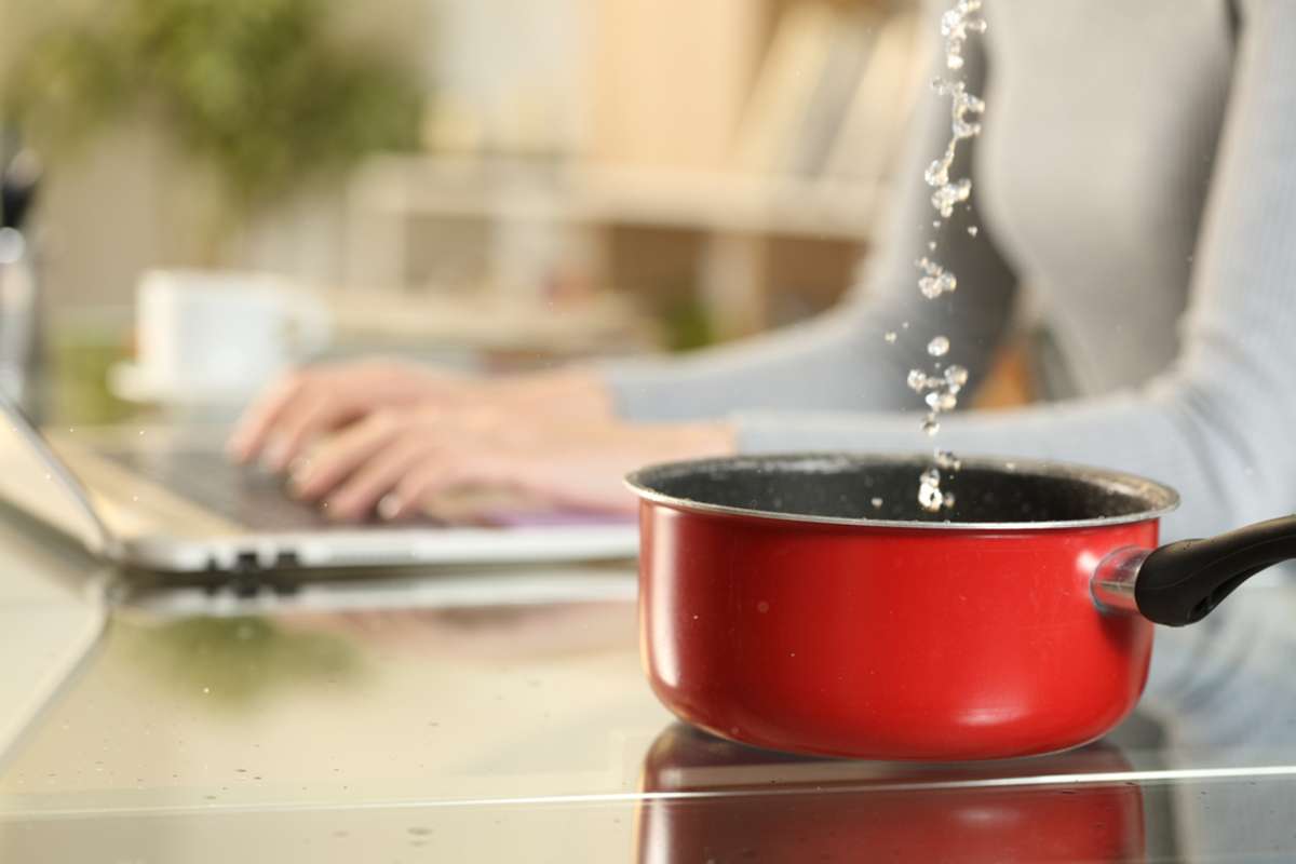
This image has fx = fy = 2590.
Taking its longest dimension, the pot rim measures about 16 cm.
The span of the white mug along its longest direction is 12 cm.
